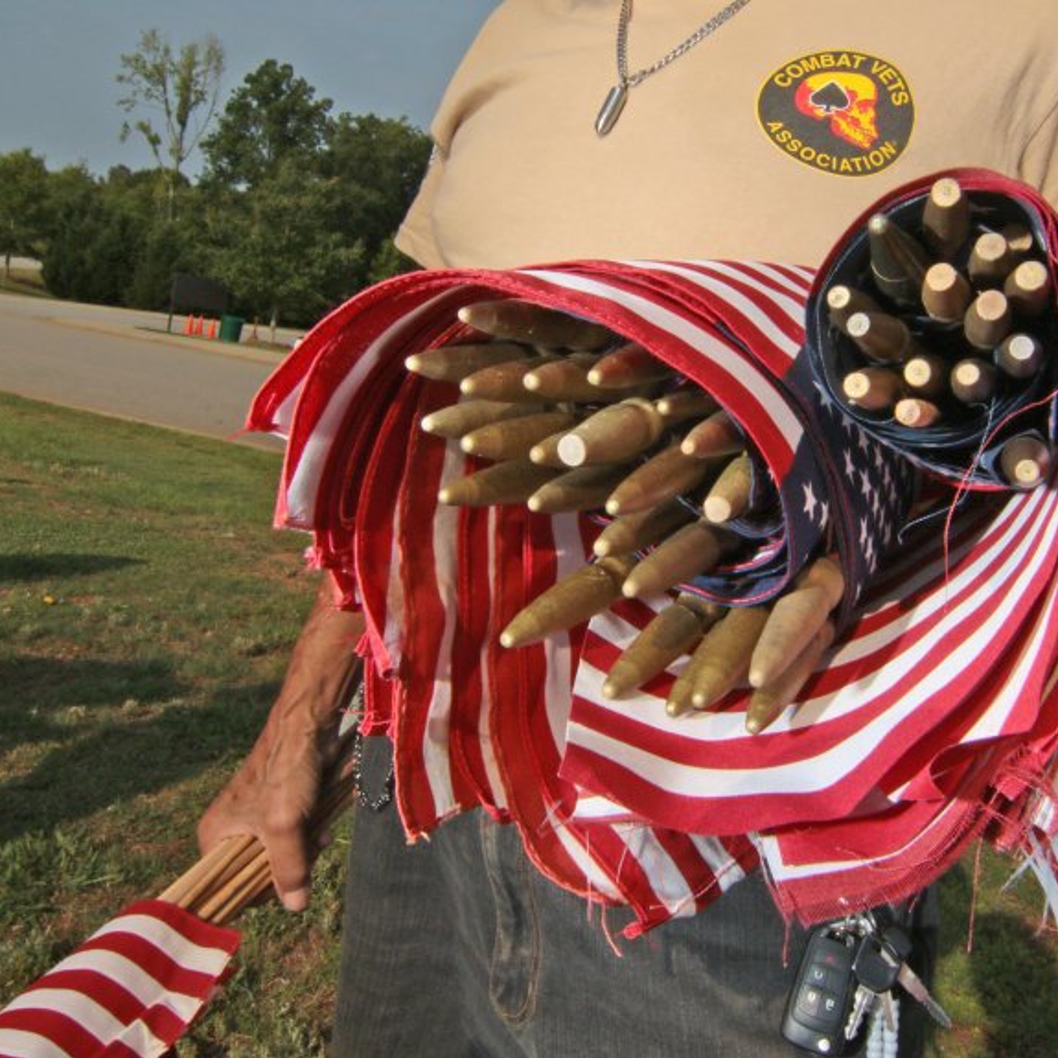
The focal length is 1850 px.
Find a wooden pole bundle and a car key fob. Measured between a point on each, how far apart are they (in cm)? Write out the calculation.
Wooden pole bundle: at (249, 860), depth ≈ 132.6 cm
Car key fob: at (823, 994), depth ≈ 109.3 cm
Difference in the image plane ≈ 40.1 cm
Depth difference = 132.6 − 109.3 = 23.3 cm
Distance = √(difference in the image plane² + depth difference²) = √(40.1² + 23.3²) = 46.4 cm
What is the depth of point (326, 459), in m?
1.021
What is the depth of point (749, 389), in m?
0.893
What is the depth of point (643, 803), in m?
0.977
